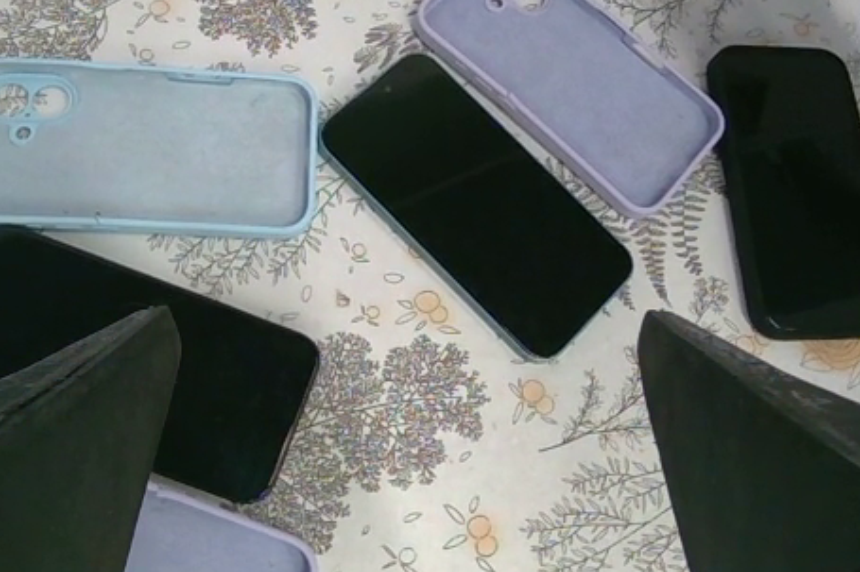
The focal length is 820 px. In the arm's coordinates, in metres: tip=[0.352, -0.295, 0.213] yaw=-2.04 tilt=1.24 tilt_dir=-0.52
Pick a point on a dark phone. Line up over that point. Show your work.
Dark phone: at (467, 195)
Where the gripper would land: (322, 442)
Gap right in the image ≈ 0.060 m
Gap up in the image ≈ 0.110 m
Image right, in the arm's axes = (cos(yaw), sin(yaw)) = (cos(-2.04), sin(-2.04)) = (-0.452, -0.892)
Image up, in the arm's axes = (-sin(yaw), cos(yaw)) = (0.892, -0.452)
Move = gap right × image right + gap up × image up = 0.060 × (-0.452, -0.892) + 0.110 × (0.892, -0.452) = (0.071, -0.103) m
Goal = tip + move = (0.352, -0.295) + (0.071, -0.103) = (0.423, -0.398) m
Length of the move = √(0.071² + (-0.103)²) = 0.125 m
Lined up to begin with (within 0.02 m)? 0.125 ≥ 0.02, so no
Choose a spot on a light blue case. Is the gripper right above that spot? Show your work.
Light blue case: at (118, 148)
Where the gripper would land: (322, 442)
Gap right in the image ≈ -0.095 m
Gap up in the image ≈ 0.123 m
Image right, in the arm's axes = (cos(yaw), sin(yaw)) = (cos(-2.04), sin(-2.04)) = (-0.452, -0.892)
Image up, in the arm's axes = (-sin(yaw), cos(yaw)) = (0.892, -0.452)
Move = gap right × image right + gap up × image up = -0.095 × (-0.452, -0.892) + 0.123 × (0.892, -0.452) = (0.153, 0.029) m
Goal = tip + move = (0.352, -0.295) + (0.153, 0.029) = (0.505, -0.266) m
Length of the move = √(0.153² + 0.029²) = 0.156 m
Lined up (within 0.02 m)? 0.156 ≥ 0.02, so no
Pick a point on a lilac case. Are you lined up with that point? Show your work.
Lilac case: at (535, 48)
Where the gripper would land: (322, 442)
Gap right in the image ≈ 0.096 m
Gap up in the image ≈ 0.192 m
Image right, in the arm's axes = (cos(yaw), sin(yaw)) = (cos(-2.04), sin(-2.04)) = (-0.452, -0.892)
Image up, in the arm's axes = (-sin(yaw), cos(yaw)) = (0.892, -0.452)
Move = gap right × image right + gap up × image up = 0.096 × (-0.452, -0.892) + 0.192 × (0.892, -0.452) = (0.128, -0.172) m
Goal = tip + move = (0.352, -0.295) + (0.128, -0.172) = (0.480, -0.467) m
Length of the move = √(0.128² + (-0.172)²) = 0.214 m
Lined up (within 0.02 m)? 0.214 ≥ 0.02, so no
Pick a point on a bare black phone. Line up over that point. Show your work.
Bare black phone: at (819, 276)
Where the gripper would land: (322, 442)
Gap right in the image ≈ 0.229 m
Gap up in the image ≈ 0.080 m
Image right, in the arm's axes = (cos(yaw), sin(yaw)) = (cos(-2.04), sin(-2.04)) = (-0.452, -0.892)
Image up, in the arm's axes = (-sin(yaw), cos(yaw)) = (0.892, -0.452)
Move = gap right × image right + gap up × image up = 0.229 × (-0.452, -0.892) + 0.080 × (0.892, -0.452) = (-0.032, -0.240) m
Goal = tip + move = (0.352, -0.295) + (-0.032, -0.240) = (0.320, -0.535) m
Length of the move = √((-0.032)² + (-0.240)²) = 0.242 m
Lined up to begin with (within 0.02 m)? 0.242 ≥ 0.02, so no
